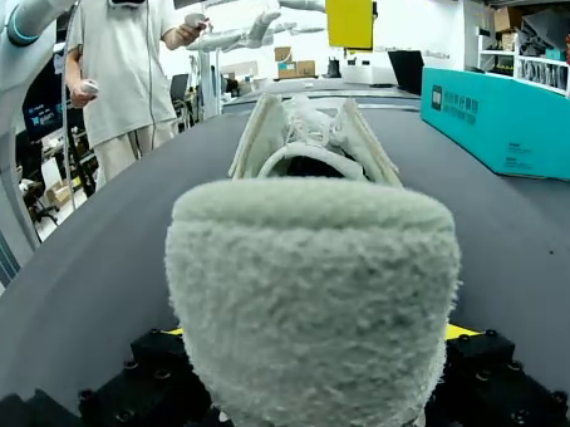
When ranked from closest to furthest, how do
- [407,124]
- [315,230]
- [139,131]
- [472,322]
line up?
1. [315,230]
2. [472,322]
3. [407,124]
4. [139,131]

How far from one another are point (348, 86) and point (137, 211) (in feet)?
5.037

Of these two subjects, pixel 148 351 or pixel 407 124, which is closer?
pixel 148 351

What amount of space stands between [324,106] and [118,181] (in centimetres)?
63.9

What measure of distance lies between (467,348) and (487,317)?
97 millimetres

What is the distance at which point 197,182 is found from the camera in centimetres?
34.4

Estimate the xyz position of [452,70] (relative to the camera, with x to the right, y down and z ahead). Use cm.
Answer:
(30.0, -27.5, 36.8)

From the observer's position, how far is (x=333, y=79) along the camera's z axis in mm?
2068

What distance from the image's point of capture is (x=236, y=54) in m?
3.586

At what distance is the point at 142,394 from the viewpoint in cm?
5.2

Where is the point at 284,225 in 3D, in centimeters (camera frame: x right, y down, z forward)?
(0.0, 0.2, 4.3)

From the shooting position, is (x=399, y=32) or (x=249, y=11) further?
(x=399, y=32)

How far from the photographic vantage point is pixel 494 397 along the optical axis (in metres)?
0.038

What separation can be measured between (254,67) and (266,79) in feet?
0.980

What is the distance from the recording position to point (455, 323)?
122mm

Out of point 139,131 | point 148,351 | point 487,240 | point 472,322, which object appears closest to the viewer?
point 148,351

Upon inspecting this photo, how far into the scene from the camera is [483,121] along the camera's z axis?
0.297 meters

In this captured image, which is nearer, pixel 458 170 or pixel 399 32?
pixel 458 170

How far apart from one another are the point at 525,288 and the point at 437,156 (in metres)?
0.272

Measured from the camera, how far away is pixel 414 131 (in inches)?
18.76

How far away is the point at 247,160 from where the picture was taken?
11.5 cm

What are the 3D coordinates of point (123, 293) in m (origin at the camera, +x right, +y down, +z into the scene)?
(-0.133, 0.062, 0.179)

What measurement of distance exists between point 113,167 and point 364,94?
1114 millimetres
